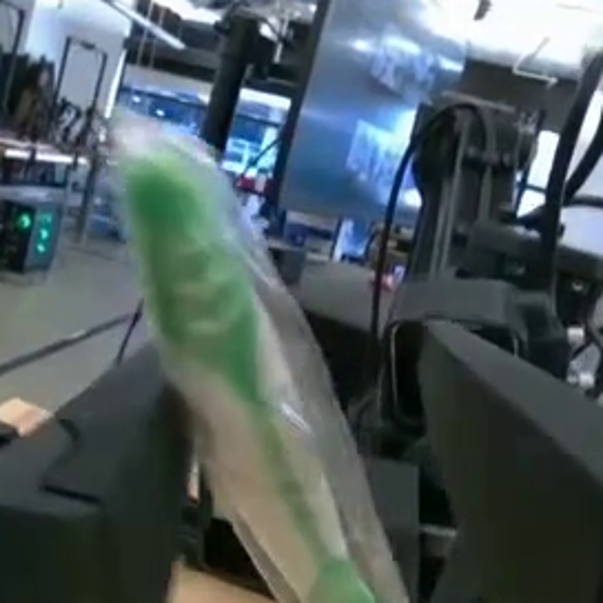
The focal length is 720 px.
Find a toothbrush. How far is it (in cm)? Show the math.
Location: (225, 362)
Endpoints: (190, 407), (288, 370)
Apparent span = √((288 - 190)² + (407 - 370)²) = 105 px
Real span ≈ 1.3 cm
Depth = focal length · real span / apparent span = 720 · 1.3 / 105 = 8.9 cm
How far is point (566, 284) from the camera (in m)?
0.304
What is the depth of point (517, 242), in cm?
30.3
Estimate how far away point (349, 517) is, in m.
0.098
